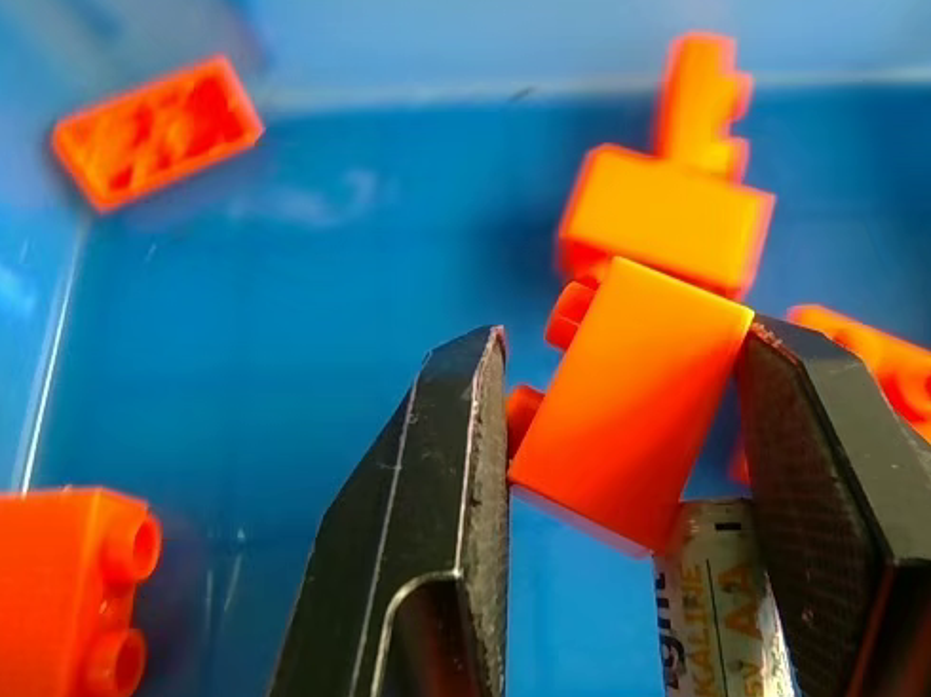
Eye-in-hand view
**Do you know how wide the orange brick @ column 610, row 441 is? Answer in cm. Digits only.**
1.9

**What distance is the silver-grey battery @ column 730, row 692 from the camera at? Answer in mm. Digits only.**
76

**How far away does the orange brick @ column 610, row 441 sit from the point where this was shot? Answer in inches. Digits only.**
3.4

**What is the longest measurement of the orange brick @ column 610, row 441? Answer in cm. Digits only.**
3.2

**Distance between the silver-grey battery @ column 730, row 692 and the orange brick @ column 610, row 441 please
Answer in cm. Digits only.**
2.8

